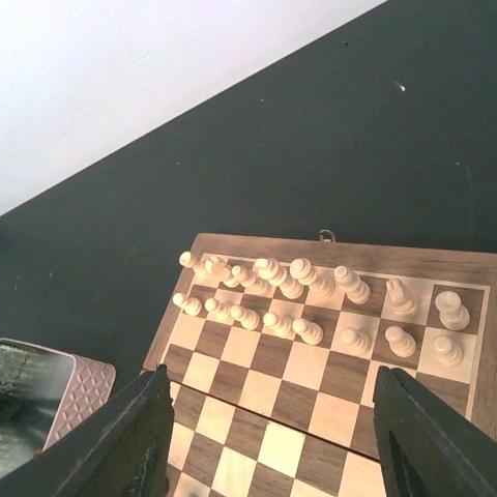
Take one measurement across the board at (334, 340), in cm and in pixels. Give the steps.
Real size: about 14.3 cm
Opposite edges: (327, 439), (341, 244)
Apparent size = sqrt((341 - 327)^2 + (439 - 244)^2) = 196 px
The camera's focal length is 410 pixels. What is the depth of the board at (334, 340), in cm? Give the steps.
Depth = focal length * real size / apparent size = 410 * 14.3 / 196 = 29.9 cm
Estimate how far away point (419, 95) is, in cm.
38.1
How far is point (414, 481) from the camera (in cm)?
7.7
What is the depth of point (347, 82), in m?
0.441
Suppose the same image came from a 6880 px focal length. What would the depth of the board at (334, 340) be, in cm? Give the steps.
Depth = focal length * real size / apparent size = 6880 * 14.3 / 196 = 502.0 cm
